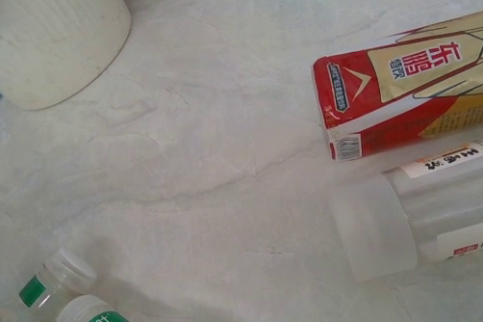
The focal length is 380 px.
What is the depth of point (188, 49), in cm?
44.6
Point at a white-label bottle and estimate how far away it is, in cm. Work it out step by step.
Position in the image: (441, 207)
Edge pixels: (420, 159), (449, 257)
Apparent span = √((449 - 420)² + (257 - 159)²) = 102 px
Physical span ≈ 5.4 cm
Depth = focal length · physical span / apparent span = 380 · 5.4 / 102 = 20.1 cm
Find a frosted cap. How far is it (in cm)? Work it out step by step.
Position in the image: (369, 217)
Edge pixels: (359, 183), (388, 273)
Apparent span = √((388 - 359)² + (273 - 183)²) = 95 px
Physical span ≈ 5.3 cm
Depth = focal length · physical span / apparent span = 380 · 5.3 / 95 = 21.2 cm
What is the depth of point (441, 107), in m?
0.225
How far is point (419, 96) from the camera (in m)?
0.223
